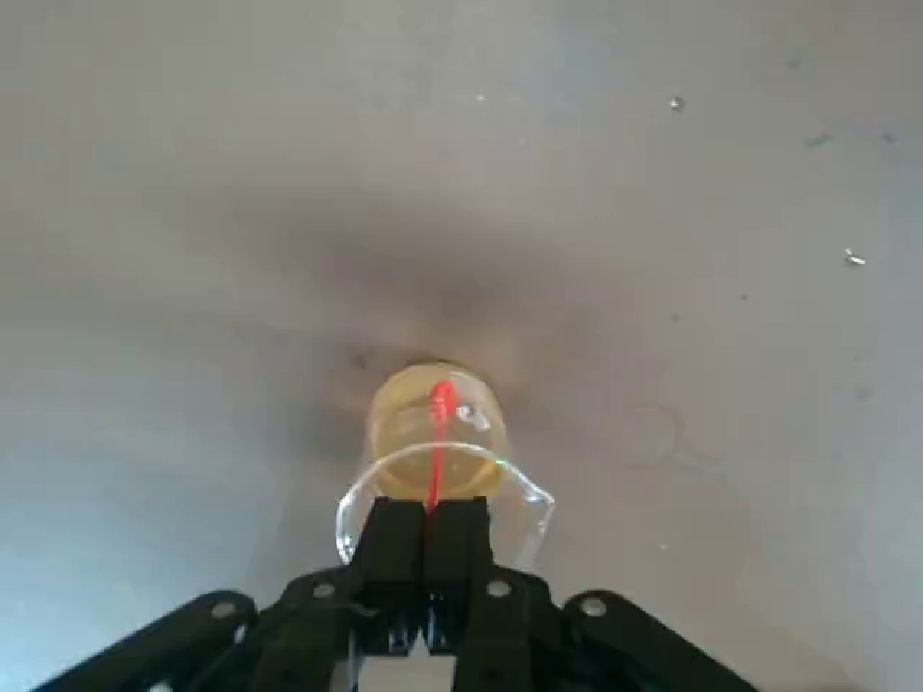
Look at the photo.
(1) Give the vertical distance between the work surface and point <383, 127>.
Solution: 0.0 centimeters
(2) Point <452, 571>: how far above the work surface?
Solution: 18.4 centimeters
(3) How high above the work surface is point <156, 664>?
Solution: 20.7 centimeters
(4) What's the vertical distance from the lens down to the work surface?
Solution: 26.8 centimeters
